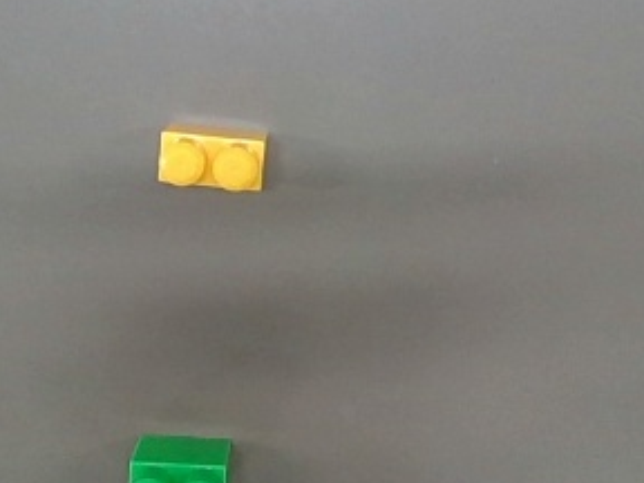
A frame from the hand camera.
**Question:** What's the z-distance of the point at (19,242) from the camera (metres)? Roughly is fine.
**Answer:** Its depth is about 0.57 m.

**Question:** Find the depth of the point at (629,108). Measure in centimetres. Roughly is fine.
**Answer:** Around 56 cm.

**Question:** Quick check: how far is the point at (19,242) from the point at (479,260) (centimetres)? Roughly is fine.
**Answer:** Around 30 cm.

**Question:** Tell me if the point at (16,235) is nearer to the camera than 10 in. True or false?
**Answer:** False

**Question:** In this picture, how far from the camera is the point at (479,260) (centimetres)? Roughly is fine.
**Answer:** Approximately 58 cm.

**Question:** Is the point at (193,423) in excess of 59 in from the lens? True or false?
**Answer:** False

